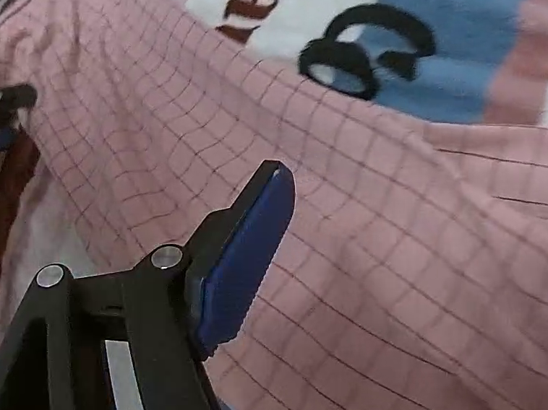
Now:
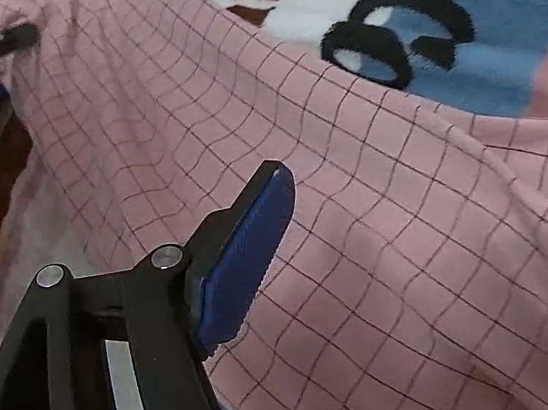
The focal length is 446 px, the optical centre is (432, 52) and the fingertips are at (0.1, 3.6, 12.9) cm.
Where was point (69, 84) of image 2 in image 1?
[73, 98]
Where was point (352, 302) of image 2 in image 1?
[321, 291]
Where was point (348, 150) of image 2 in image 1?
[319, 155]
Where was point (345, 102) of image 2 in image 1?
[316, 112]
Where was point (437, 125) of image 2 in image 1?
[395, 131]
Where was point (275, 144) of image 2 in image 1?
[257, 151]
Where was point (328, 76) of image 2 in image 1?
[302, 89]
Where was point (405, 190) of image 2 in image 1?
[368, 190]
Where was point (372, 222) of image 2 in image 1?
[339, 219]
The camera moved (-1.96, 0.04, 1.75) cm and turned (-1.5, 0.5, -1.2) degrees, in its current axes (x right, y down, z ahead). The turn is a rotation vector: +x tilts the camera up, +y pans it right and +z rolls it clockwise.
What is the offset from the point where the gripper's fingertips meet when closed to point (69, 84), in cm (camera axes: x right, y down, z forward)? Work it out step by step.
In image 1: (73, 98)
Lens distortion: too large to triangulate
Depth by eye ≈ 22.7 cm
Right of the camera ≈ -24.6 cm
Down from the camera ≈ 2.1 cm
From the fingertips = (right, down, depth) - fingertips = (-24.6, 2.1, 22.7) - (0.1, 3.6, 12.9) = (-24.7, -1.5, 9.8) cm
Between the fingers? no
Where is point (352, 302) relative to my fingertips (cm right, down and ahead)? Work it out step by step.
In image 1: (321, 291)
Lens distortion: too large to triangulate
Depth by eye ≈ 14.3 cm
Right of the camera ≈ -2.9 cm
Down from the camera ≈ 9.2 cm
From the fingertips = (right, down, depth) - fingertips = (-2.9, 9.2, 14.3) - (0.1, 3.6, 12.9) = (-3.0, 5.6, 1.4) cm
Between the fingers? no
